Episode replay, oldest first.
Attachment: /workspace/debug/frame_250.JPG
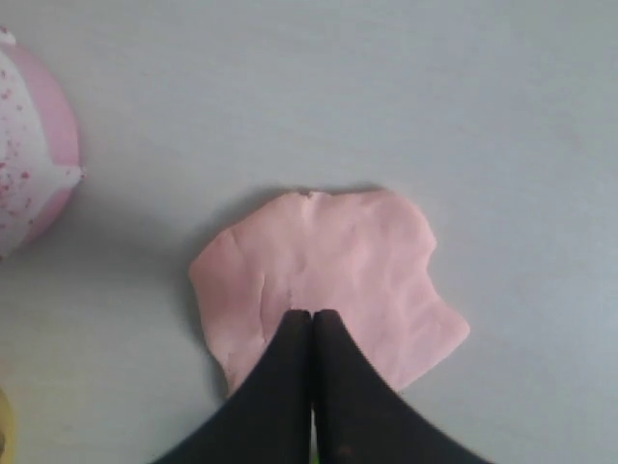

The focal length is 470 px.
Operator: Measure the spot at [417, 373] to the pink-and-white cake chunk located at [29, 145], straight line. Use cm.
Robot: 12.8 centimeters
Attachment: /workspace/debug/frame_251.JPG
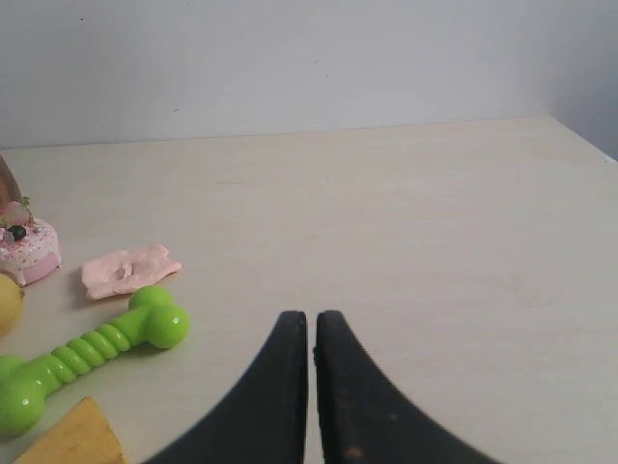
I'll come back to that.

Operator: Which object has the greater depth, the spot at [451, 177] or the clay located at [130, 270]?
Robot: the spot at [451, 177]
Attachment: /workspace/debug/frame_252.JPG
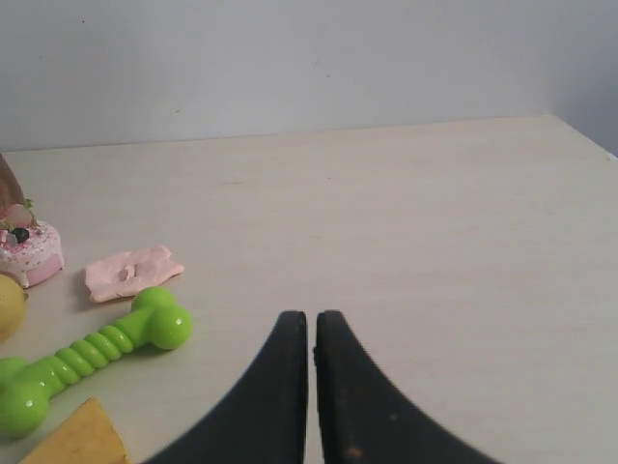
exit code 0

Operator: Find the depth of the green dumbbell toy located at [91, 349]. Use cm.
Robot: 32.9 centimeters
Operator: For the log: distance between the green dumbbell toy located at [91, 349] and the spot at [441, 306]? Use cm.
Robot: 26.0 centimeters
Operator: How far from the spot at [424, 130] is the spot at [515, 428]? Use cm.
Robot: 46.1 centimeters
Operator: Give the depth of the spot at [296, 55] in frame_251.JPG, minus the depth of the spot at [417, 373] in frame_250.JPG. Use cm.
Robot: 47.2 centimeters
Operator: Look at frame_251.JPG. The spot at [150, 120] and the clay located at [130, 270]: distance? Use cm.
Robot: 30.2 centimeters
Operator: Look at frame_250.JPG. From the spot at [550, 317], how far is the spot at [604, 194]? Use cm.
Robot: 4.1 centimeters
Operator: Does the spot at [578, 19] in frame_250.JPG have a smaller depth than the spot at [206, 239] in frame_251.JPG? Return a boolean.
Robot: true
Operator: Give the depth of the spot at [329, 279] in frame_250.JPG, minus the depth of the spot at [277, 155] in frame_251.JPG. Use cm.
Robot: -48.8 centimeters
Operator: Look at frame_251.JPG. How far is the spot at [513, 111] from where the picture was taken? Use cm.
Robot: 69.3 centimeters
